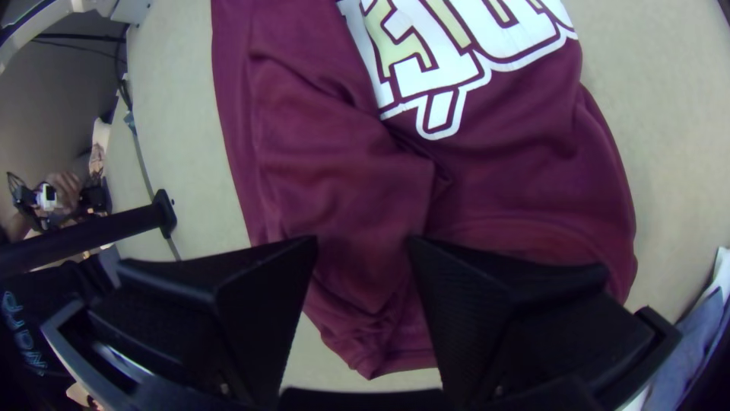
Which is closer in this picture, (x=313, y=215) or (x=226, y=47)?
(x=313, y=215)

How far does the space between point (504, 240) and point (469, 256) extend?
52mm

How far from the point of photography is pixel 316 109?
0.350ft

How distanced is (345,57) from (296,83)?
2.4 cm

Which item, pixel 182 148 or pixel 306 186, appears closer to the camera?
pixel 306 186

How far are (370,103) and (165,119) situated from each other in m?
0.24

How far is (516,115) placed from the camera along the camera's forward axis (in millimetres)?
86

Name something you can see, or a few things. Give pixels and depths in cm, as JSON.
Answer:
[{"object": "t-shirt", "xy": [342, 182], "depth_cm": 10.5}]

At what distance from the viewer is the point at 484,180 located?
0.338 ft

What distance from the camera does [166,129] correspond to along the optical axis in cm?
21.5

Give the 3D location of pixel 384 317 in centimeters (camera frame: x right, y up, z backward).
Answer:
(1.0, -7.5, -12.3)

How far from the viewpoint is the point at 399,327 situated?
5.19 inches

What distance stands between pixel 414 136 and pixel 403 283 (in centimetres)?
6.9

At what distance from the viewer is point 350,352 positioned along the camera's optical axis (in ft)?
0.43

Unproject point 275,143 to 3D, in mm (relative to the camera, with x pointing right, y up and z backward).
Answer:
(-41, 14, -114)

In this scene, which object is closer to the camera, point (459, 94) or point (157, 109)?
point (459, 94)

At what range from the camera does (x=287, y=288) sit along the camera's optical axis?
7.7 centimetres

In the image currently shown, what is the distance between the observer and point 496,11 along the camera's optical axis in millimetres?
80
